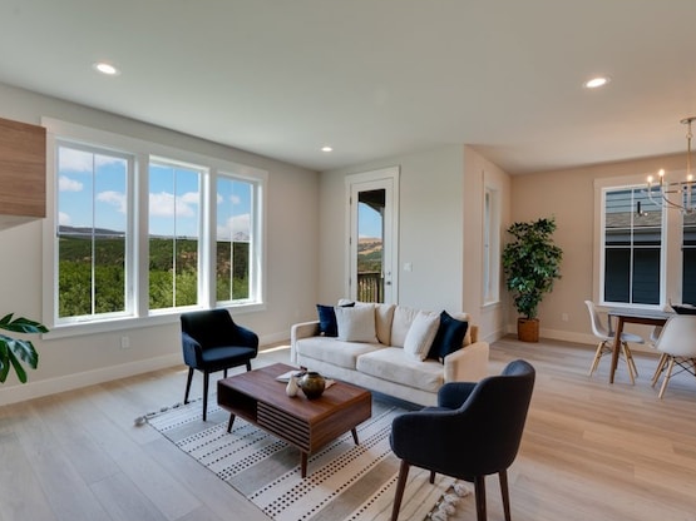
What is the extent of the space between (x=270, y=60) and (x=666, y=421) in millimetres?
4243

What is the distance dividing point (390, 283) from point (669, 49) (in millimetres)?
3536

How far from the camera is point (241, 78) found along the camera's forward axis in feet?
9.26

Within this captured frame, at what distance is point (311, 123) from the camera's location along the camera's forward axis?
3.80m

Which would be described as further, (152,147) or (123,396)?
(152,147)

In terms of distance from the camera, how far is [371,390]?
3.24 meters

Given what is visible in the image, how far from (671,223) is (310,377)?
553 cm

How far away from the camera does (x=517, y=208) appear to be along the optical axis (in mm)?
6269

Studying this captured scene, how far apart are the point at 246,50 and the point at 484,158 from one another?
147 inches

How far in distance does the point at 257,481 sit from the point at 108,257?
2861 mm

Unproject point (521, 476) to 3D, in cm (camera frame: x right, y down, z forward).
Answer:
(105, 132, 224)

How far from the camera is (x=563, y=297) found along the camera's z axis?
5866 mm

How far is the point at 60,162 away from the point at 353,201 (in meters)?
3.60

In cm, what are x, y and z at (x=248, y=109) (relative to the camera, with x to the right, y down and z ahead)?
(-97, -147, 343)

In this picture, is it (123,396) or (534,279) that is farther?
(534,279)

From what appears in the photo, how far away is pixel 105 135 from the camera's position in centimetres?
350

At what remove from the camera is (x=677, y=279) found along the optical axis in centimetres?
504

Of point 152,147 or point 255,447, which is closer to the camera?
point 255,447

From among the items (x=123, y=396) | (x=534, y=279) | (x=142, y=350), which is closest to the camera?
(x=123, y=396)

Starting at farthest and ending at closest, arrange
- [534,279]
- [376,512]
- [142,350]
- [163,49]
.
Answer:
[534,279], [142,350], [163,49], [376,512]

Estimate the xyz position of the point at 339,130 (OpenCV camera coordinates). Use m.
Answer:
(-0.11, -1.47, 4.03)

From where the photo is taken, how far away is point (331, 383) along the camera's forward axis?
2641mm

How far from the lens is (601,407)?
129 inches
